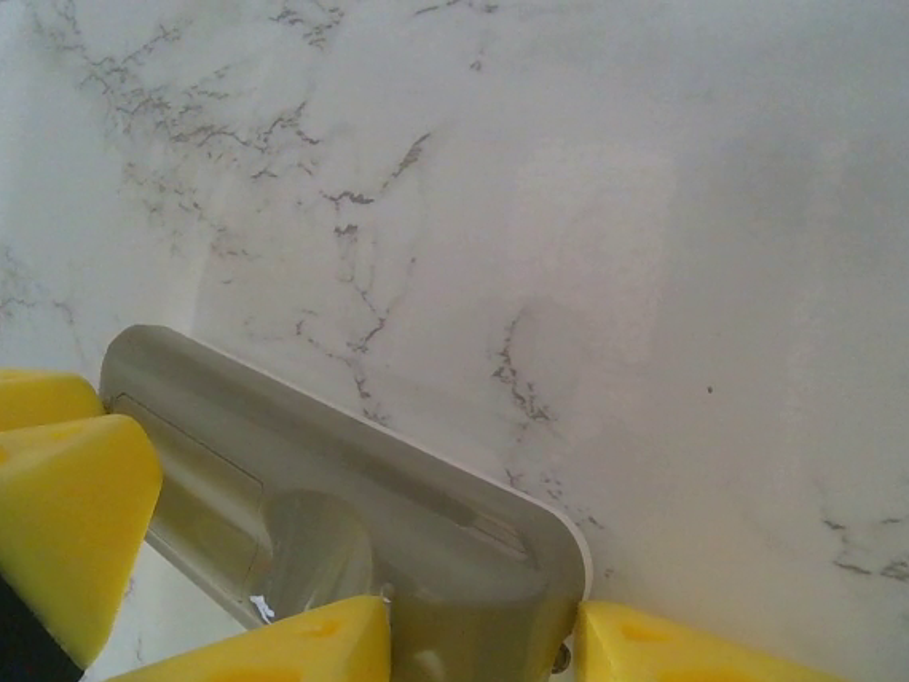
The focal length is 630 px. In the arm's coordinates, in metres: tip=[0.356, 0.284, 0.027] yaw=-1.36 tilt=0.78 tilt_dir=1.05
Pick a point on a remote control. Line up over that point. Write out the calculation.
Remote control: at (445, 526)
Where the gripper would land: (482, 629)
Offset right in the picture ≈ -0.006 m
Offset up in the picture ≈ 0.016 m
Picture right, in the arm's axes = (cos(yaw), sin(yaw)) = (cos(-1.36), sin(-1.36)) = (0.209, -0.978)
Picture up, in the arm's axes = (-sin(yaw), cos(yaw)) = (0.978, 0.209)
Move = offset right × picture right + offset up × picture up = -0.006 × (0.209, -0.978) + 0.016 × (0.978, 0.209) = (0.014, 0.009) m
Target = tip + move = (0.356, 0.284) + (0.014, 0.009) = (0.370, 0.293) m
Distance to move = √(0.014² + 0.009²) = 0.017 m
Lined up to begin with (within 0.02 m)? 0.017 < 0.02, so yes
